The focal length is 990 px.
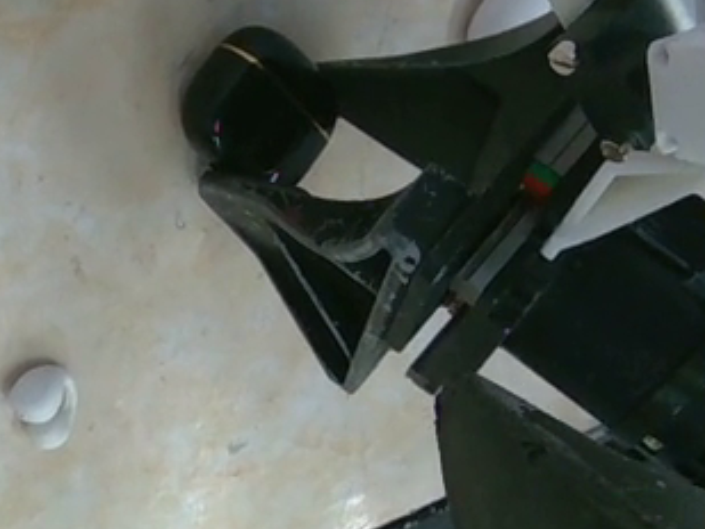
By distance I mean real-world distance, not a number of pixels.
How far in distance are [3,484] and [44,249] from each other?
0.082 m

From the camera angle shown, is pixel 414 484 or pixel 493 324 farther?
pixel 414 484

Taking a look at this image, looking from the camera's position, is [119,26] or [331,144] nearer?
[119,26]

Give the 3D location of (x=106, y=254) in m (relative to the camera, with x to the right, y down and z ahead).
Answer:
(-0.077, -0.003, 0.301)

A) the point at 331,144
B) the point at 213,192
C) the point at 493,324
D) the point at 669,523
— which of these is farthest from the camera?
the point at 331,144

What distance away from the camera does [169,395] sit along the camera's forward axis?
345 mm

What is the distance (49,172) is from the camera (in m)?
0.275

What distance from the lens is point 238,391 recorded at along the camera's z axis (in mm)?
370

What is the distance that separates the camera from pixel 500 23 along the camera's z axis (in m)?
0.377

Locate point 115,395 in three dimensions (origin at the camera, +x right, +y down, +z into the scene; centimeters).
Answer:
(-8.1, 4.5, 32.6)

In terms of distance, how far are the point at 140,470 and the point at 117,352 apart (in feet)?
0.177

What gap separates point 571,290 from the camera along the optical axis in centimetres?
24.2

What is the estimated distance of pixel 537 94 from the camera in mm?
259

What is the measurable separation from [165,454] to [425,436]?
15.8 centimetres

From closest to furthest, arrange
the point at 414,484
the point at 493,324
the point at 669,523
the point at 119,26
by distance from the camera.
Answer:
the point at 669,523 < the point at 493,324 < the point at 119,26 < the point at 414,484

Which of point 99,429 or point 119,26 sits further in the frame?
point 99,429

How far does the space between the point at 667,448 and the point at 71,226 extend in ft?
0.557

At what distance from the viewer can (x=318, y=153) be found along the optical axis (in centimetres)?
32.4

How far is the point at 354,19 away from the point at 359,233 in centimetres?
13.2

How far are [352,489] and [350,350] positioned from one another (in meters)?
0.182

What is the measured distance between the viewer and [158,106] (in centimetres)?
29.5

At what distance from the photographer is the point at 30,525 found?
1.050 feet

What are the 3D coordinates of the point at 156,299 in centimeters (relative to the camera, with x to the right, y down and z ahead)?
(-6.6, 1.2, 32.3)
